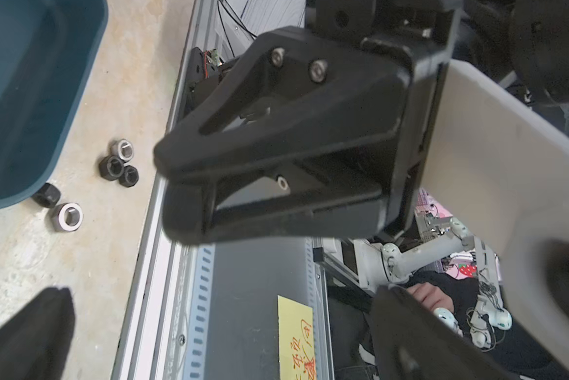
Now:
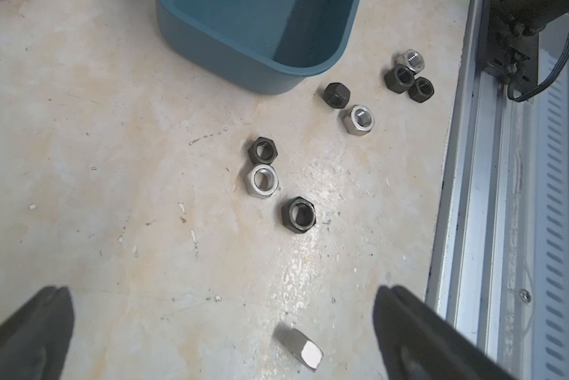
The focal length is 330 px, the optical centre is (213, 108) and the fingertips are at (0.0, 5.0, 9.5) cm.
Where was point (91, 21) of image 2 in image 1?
out of view
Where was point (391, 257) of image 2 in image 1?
[84, 351]
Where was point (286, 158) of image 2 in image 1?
out of view
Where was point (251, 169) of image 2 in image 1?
out of view
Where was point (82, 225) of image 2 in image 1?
out of view
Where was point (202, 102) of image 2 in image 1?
out of view
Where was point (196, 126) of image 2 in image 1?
out of view
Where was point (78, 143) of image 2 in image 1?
out of view
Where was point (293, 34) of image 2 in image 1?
[2, 125]
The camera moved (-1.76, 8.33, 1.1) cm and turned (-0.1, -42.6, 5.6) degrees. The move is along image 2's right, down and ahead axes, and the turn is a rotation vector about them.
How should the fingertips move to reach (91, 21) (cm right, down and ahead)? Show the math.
Same point in image 1: out of view, so can't triangulate
Depth ≈ 27.8 cm
Right of the camera ≈ -10.3 cm
Down from the camera ≈ -6.9 cm
Offset = (right, down, depth) − fingertips = (-10.3, -6.9, 27.8) − (0.0, 5.0, 9.5) = (-10.3, -11.9, 18.3) cm
Between the fingers? no
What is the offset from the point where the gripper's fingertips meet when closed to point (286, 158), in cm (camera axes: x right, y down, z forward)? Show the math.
Same point in image 1: out of view, so can't triangulate
Depth ≈ 27.7 cm
Right of the camera ≈ 6.2 cm
Down from the camera ≈ 3.9 cm
Offset = (right, down, depth) − fingertips = (6.2, 3.9, 27.7) − (0.0, 5.0, 9.5) = (6.2, -1.1, 18.2) cm
Between the fingers? no
